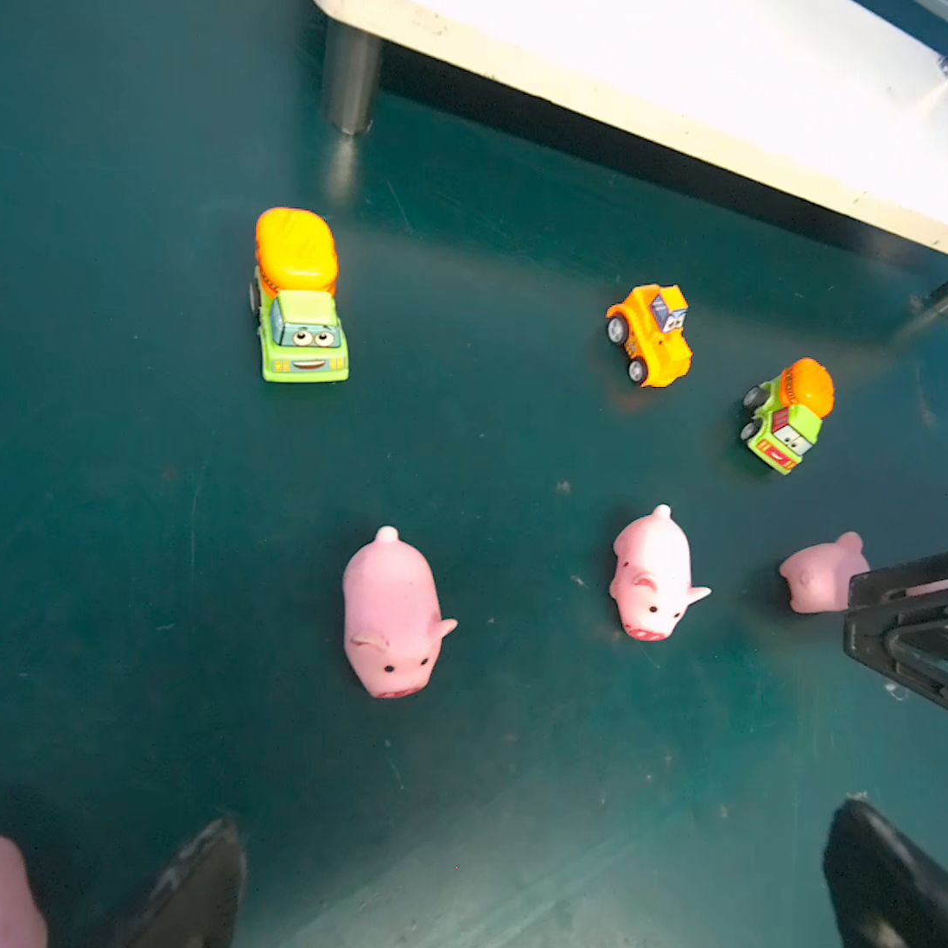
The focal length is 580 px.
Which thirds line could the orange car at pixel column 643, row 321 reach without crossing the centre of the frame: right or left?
right

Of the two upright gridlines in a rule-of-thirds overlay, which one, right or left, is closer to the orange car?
right

